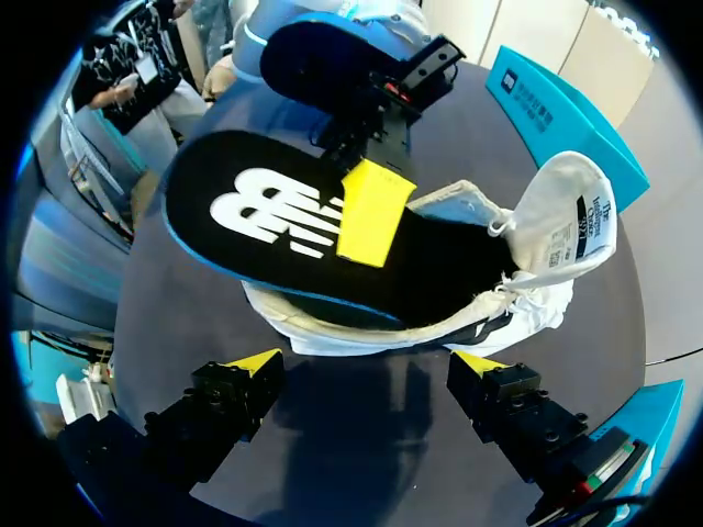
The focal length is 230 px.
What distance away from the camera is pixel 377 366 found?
18.5 cm

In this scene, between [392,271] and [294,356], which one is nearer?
[392,271]

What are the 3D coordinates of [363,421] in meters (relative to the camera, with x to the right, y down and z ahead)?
(-0.003, 0.129, 0.167)

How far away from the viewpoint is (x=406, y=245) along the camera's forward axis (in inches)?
4.48

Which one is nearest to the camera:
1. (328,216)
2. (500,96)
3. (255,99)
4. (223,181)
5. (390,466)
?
(223,181)

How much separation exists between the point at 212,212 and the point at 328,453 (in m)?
0.20

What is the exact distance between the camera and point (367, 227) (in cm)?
9.0

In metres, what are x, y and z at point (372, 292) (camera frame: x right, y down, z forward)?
(0.002, 0.010, 0.097)

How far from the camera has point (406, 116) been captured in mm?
102

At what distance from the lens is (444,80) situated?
85mm

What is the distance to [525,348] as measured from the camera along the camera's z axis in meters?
0.19

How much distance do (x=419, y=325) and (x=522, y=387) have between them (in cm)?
5.9

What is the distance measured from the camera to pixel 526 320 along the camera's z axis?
14.9 cm

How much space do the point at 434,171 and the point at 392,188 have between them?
0.21 m

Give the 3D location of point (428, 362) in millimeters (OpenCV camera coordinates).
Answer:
(54, 82, 187)

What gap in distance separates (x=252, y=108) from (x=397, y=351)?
451 mm

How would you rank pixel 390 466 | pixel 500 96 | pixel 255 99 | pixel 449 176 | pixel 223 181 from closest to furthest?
pixel 223 181, pixel 390 466, pixel 449 176, pixel 255 99, pixel 500 96

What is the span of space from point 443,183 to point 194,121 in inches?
19.44

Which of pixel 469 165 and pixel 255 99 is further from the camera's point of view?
pixel 255 99

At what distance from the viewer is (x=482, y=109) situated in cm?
34.0

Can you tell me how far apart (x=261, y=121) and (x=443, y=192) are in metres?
0.34

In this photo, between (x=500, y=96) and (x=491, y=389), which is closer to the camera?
(x=491, y=389)

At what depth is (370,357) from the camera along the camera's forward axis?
0.613ft
